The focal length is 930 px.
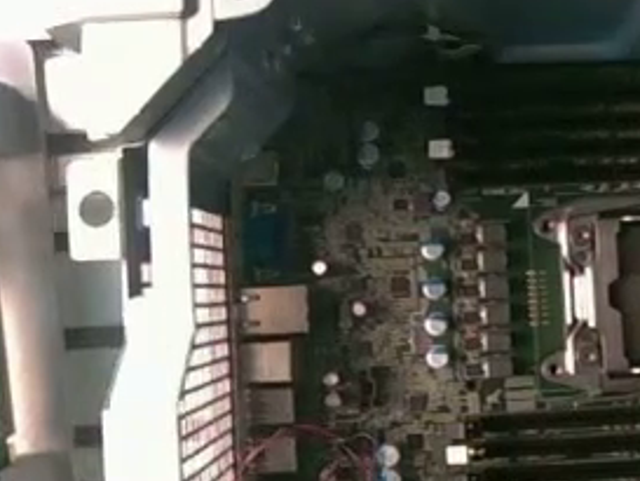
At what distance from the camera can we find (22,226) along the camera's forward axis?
1.310 feet

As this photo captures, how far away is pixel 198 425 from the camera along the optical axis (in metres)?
0.285

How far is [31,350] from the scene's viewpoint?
39.4cm

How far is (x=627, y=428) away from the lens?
0.342 meters

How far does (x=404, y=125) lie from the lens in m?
0.363

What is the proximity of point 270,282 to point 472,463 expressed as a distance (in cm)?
10.1

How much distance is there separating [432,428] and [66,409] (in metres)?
0.150

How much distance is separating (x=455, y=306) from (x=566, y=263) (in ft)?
0.150

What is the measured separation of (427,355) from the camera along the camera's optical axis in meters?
0.353

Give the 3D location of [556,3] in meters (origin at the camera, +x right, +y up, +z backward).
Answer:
(0.077, 0.078, -0.296)

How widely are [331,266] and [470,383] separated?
2.77 inches

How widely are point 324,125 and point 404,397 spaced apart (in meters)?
0.111

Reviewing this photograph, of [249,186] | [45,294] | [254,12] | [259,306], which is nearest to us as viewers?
[254,12]

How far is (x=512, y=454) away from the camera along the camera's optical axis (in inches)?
13.64

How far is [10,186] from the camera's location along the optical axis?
15.74 inches

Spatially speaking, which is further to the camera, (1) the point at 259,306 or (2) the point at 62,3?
(1) the point at 259,306

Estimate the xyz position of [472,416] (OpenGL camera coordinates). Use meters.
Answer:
(0.059, -0.068, -0.350)

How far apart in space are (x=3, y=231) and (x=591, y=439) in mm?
249

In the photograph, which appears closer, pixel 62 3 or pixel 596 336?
pixel 62 3

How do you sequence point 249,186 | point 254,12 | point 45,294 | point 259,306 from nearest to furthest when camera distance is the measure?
point 254,12 → point 259,306 → point 249,186 → point 45,294

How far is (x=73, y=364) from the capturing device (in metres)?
0.396

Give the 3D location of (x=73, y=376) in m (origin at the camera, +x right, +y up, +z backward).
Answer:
(-0.098, -0.056, -0.396)
